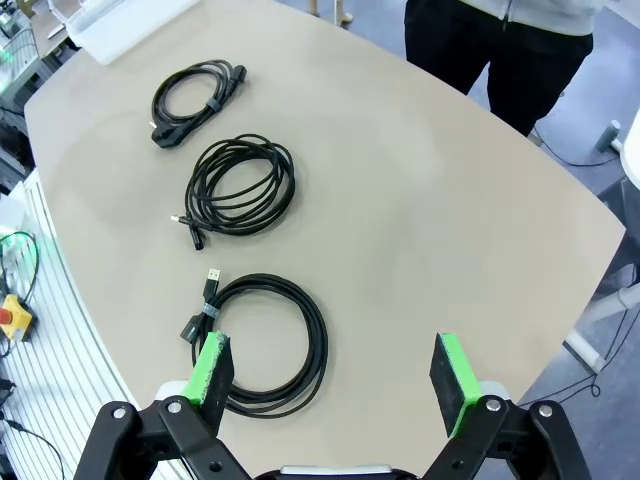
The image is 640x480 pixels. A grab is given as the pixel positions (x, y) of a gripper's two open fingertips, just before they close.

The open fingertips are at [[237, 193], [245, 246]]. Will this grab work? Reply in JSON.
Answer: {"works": true}

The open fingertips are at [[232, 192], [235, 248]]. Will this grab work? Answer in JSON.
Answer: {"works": true}

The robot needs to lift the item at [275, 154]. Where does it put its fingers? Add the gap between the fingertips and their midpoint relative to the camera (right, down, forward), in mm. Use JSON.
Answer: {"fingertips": [[231, 180], [232, 133]], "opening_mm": 80, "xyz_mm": [-123, -126, 475]}

